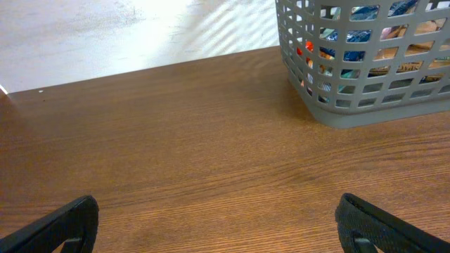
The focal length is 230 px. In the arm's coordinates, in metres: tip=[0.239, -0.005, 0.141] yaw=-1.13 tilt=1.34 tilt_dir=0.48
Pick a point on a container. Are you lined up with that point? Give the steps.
Container: pixel (365, 105)
Going straight down, the gripper lands: below the image
Gap right in the image ~ 0.173 m
Gap up in the image ~ 0.199 m
Image right, in the arm's axes = (cos(yaw), sin(yaw)) = (cos(-1.13), sin(-1.13)) = (0.427, -0.904)
Image up, in the arm's axes = (-sin(yaw), cos(yaw)) = (0.904, 0.427)
Move = gap right * image right + gap up * image up = 0.173 * (0.427, -0.904) + 0.199 * (0.904, 0.427) = (0.254, -0.071) m
Goal = tip + move = (0.239, -0.005) + (0.254, -0.071) = (0.493, -0.076) m
Distance to move = sqrt(0.254**2 + (-0.071)**2) = 0.264 m
Lined up (within 0.02 m)? 0.264 >= 0.02, so no
